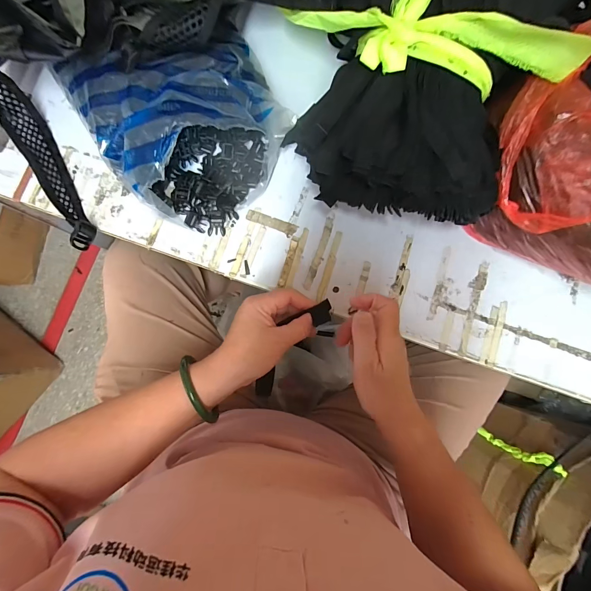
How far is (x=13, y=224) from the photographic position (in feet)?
3.248

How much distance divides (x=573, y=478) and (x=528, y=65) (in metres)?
0.703

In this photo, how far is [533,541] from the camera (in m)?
0.595

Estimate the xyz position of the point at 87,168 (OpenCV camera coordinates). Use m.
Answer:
(-0.278, -0.170, 0.429)

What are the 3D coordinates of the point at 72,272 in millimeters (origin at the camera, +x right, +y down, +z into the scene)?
(-802, -86, 1155)

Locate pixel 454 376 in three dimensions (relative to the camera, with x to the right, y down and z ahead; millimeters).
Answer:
(234, 118, 480)

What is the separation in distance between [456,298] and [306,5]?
0.417 meters

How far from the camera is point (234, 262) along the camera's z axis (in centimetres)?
41.8

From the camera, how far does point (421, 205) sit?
0.346 metres

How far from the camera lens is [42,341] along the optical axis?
3.627 ft

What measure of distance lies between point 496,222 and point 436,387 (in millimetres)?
248

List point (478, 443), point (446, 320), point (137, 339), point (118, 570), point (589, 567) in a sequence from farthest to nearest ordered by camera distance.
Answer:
point (589, 567) → point (478, 443) → point (137, 339) → point (446, 320) → point (118, 570)

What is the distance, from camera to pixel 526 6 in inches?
11.75

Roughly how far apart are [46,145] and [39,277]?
0.920m

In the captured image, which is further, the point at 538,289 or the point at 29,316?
the point at 29,316

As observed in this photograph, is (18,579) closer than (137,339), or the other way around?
(18,579)

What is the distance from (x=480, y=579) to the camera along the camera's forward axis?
0.280 metres

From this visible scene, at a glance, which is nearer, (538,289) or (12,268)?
(538,289)

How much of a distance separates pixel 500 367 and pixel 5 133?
70.1 centimetres

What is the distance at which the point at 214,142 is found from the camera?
432 millimetres

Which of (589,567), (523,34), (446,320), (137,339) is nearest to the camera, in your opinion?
(523,34)

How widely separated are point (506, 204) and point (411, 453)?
0.273m

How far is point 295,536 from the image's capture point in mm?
225
